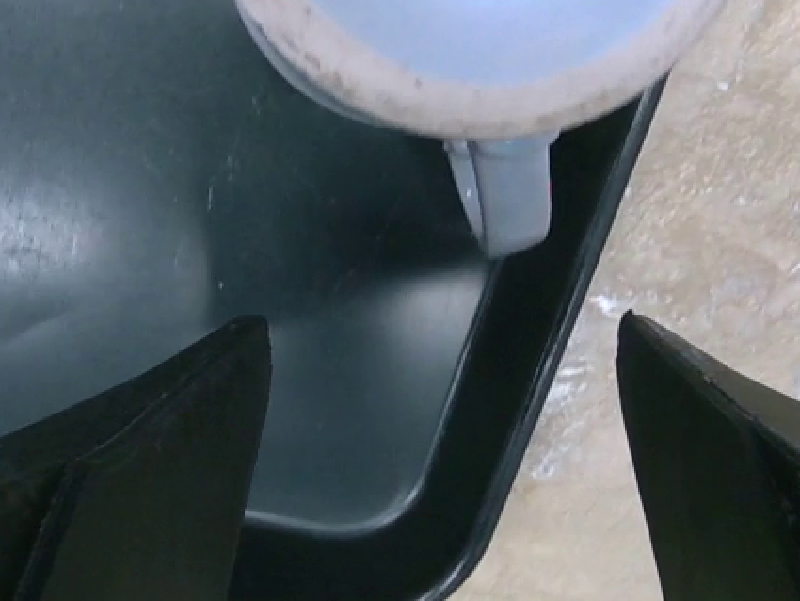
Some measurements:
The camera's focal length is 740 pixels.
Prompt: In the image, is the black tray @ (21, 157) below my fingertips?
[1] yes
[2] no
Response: [2]

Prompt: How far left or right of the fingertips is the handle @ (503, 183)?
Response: right: 1.1 centimeters

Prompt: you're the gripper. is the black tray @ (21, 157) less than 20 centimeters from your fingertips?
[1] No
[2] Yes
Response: [2]

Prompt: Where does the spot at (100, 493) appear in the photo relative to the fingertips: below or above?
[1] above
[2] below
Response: [2]

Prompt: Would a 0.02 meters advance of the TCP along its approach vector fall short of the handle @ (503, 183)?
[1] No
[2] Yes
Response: [1]

